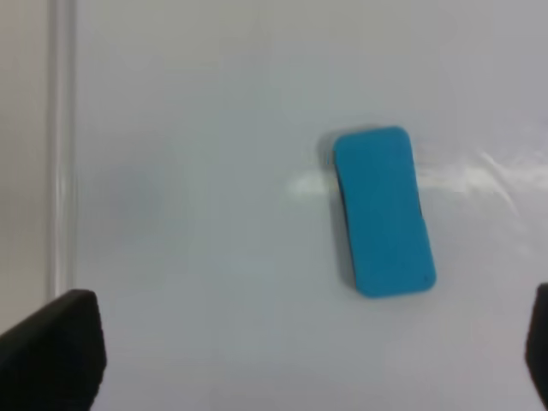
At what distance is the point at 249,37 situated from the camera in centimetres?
31.5

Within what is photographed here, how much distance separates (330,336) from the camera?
32.0cm

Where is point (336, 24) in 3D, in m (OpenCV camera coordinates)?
(0.038, -0.105, 0.310)

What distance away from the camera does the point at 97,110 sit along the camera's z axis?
0.327m

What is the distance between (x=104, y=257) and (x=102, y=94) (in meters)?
0.102

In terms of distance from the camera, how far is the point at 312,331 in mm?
321

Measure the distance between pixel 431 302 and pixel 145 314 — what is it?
0.580ft

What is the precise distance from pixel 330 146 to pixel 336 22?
0.073 meters

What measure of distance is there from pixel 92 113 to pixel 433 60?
209mm

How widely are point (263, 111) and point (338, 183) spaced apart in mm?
64

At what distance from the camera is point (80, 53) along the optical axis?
32.5 centimetres

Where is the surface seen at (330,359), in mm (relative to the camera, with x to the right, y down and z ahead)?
(35, 96, 320)

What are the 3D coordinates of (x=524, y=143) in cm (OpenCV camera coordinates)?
(14.5, -3.4, 30.4)

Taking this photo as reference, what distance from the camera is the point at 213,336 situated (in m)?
0.327

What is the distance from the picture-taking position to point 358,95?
1.022ft

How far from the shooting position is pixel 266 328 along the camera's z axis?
324 mm

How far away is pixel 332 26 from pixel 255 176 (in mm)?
100

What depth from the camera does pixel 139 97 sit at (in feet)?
1.063
